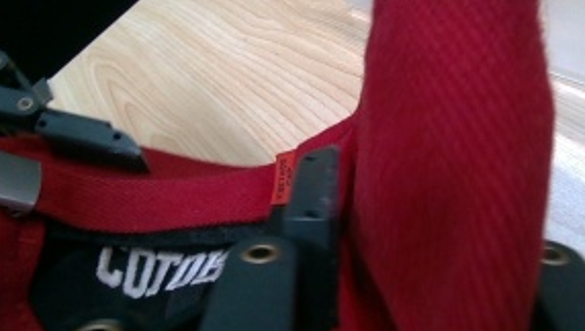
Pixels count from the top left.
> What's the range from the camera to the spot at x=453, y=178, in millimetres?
61
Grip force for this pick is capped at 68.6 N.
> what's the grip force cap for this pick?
68.6 N
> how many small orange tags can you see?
There is one small orange tag.
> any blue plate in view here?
No, no blue plate
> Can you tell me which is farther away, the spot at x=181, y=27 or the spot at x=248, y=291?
spot at x=181, y=27
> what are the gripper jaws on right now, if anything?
The black jaws are on a red fabric item with a black inner panel.
